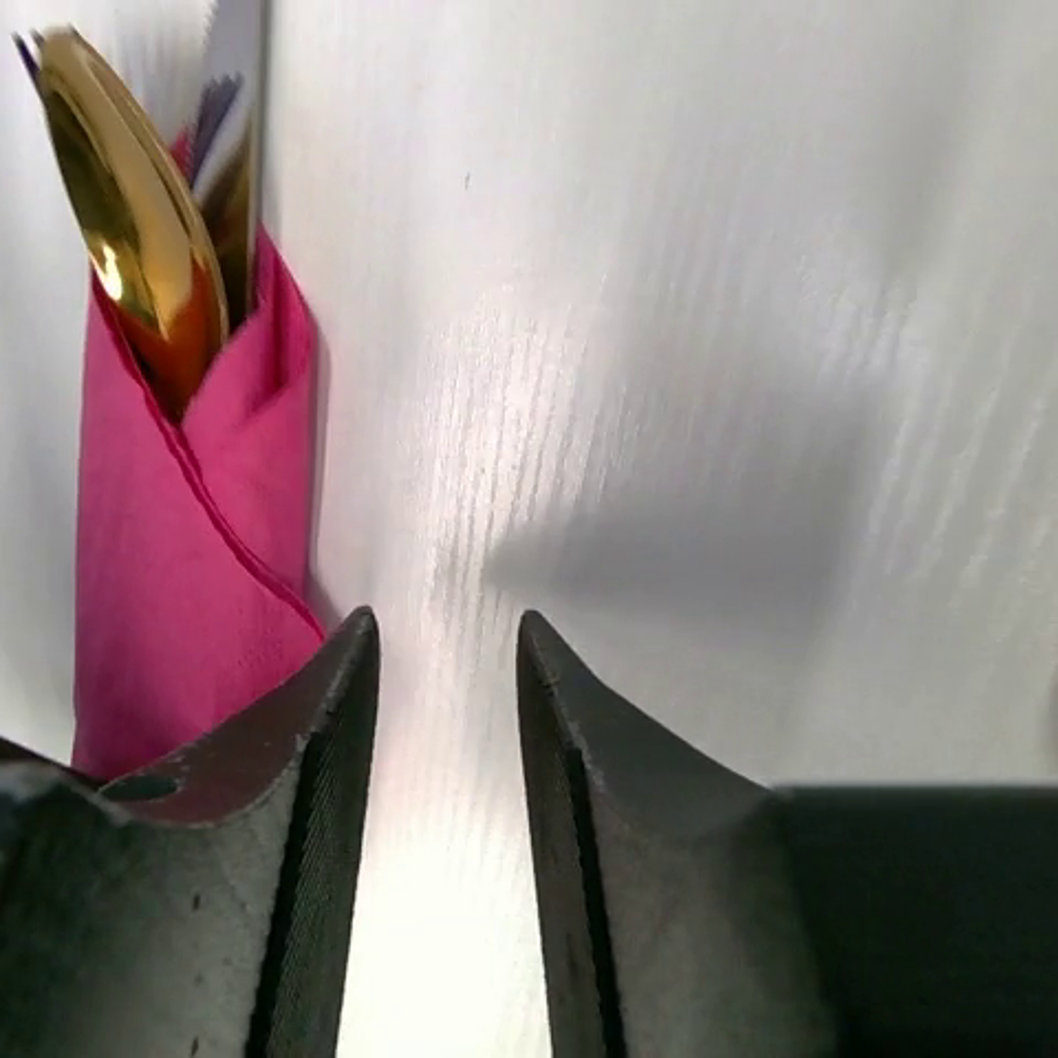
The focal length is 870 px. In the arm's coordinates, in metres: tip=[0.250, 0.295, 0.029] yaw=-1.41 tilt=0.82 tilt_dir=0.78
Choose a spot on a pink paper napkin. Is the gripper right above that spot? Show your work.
Pink paper napkin: at (197, 622)
Going straight down, the gripper lands at: (491, 607)
Error right in the image ≈ -0.069 m
Error up in the image ≈ -0.013 m
Image right, in the arm's axes = (cos(yaw), sin(yaw)) = (cos(-1.41), sin(-1.41)) = (0.160, -0.987)
Image up, in the arm's axes = (-sin(yaw), cos(yaw)) = (0.987, 0.160)
Move = error right × image right + error up × image up = -0.069 × (0.160, -0.987) + (-0.013) × (0.987, 0.160) = (-0.024, 0.066) m
Target = tip + move = (0.250, 0.295) + (-0.024, 0.066) = (0.226, 0.361) m
Length of the move = √((-0.024)² + 0.066²) = 0.070 m
Lined up (within 0.02 m)? 0.070 ≥ 0.02, so no
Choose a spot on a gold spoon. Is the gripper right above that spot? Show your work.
Gold spoon: at (137, 214)
Going straight down, the gripper lands at: (491, 607)
Error right in the image ≈ -0.053 m
Error up in the image ≈ 0.070 m
Image right, in the arm's axes = (cos(yaw), sin(yaw)) = (cos(-1.41), sin(-1.41)) = (0.160, -0.987)
Image up, in the arm's axes = (-sin(yaw), cos(yaw)) = (0.987, 0.160)
Move = error right × image right + error up × image up = -0.053 × (0.160, -0.987) + 0.070 × (0.987, 0.160) = (0.061, 0.064) m
Target = tip + move = (0.250, 0.295) + (0.061, 0.064) = (0.311, 0.359) m
Length of the move = √(0.061² + 0.064²) = 0.088 m
Lined up (within 0.02 m)? 0.088 ≥ 0.02, so no
